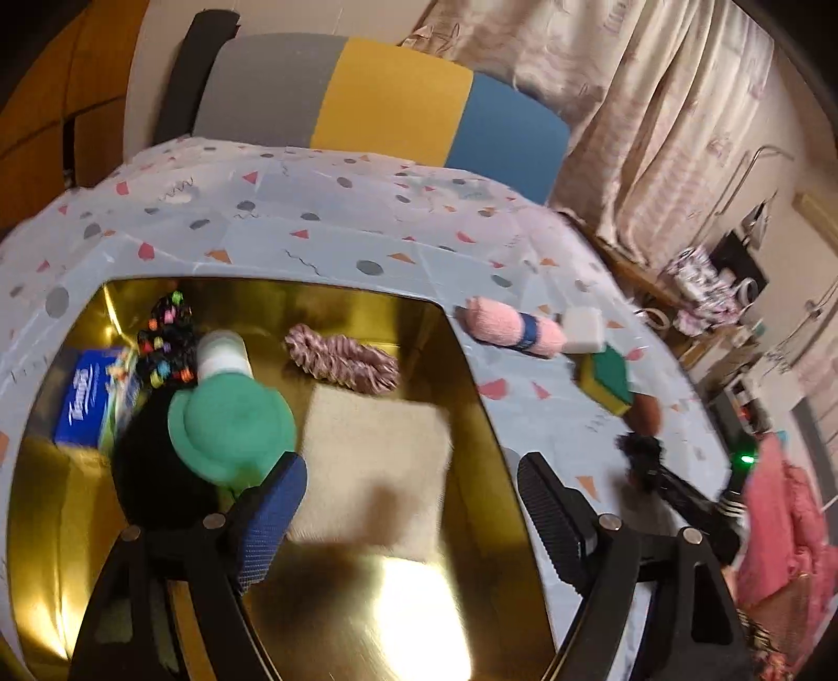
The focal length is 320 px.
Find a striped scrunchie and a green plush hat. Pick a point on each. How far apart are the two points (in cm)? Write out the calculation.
Striped scrunchie: pixel (341, 359), depth ≈ 21.9 cm
Green plush hat: pixel (230, 429), depth ≈ 14.3 cm
Difference across the image ≈ 5.7 cm
Depth difference = 21.9 − 14.3 = 7.6 cm
Distance = √(difference across the image² + depth difference²) = √(5.7² + 7.6²) = 9.5 cm
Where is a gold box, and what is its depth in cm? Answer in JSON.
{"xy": [499, 502], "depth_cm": 16.4}
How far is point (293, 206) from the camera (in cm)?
42.9
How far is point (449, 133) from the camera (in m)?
0.729
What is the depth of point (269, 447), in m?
0.155
